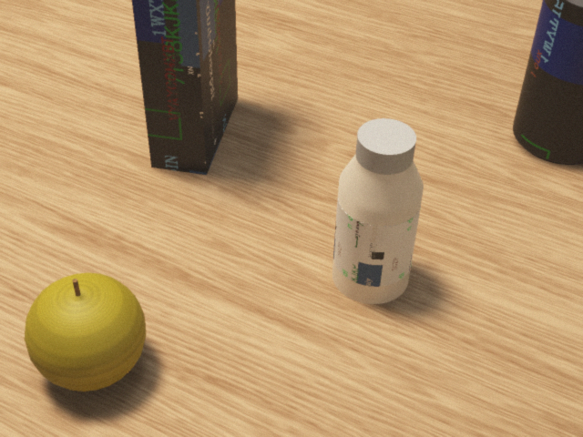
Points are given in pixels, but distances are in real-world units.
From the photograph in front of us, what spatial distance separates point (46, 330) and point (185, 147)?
0.184m

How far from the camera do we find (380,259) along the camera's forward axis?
47.1 centimetres

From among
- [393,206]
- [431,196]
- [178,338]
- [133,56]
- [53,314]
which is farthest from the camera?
[133,56]

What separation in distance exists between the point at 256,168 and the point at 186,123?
0.061 m

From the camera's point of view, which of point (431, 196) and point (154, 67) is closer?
point (154, 67)

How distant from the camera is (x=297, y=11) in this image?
0.735 metres

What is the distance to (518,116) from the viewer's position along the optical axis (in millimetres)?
597

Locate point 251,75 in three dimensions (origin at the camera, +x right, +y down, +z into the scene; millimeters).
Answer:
(-30, -110, 664)

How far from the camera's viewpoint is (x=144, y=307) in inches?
19.34

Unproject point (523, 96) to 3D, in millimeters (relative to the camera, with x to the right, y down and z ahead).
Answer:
(156, -82, 586)

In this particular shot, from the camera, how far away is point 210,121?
1.854 feet

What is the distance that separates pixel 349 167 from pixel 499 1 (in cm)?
37.0

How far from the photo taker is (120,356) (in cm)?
42.4

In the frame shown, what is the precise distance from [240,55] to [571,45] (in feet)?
0.856

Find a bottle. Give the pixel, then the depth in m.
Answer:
(377, 214), 0.449 m

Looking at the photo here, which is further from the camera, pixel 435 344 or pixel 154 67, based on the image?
pixel 154 67

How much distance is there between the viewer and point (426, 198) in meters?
0.563

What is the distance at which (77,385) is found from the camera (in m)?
0.425
